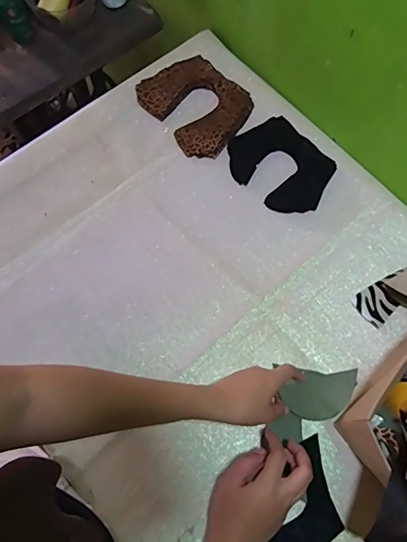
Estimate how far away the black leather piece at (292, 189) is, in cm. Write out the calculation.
Edges: (234, 137), (316, 208)
Actual size ~ 16.8 cm
Size in the image = sqrt((316 - 234)**2 + (208 - 137)**2) = 108 px
Focal length ~ 430 px
Distance = focal length * actual size / size in the image = 430 * 16.8 / 108 = 66.9 cm
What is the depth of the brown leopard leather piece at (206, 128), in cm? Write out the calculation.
Edges: (145, 78), (217, 157)
Actual size ~ 17.1 cm
Size in the image = sqrt((217 - 145)**2 + (157 - 78)**2) = 107 px
Distance = focal length * actual size / size in the image = 430 * 17.1 / 107 = 68.7 cm
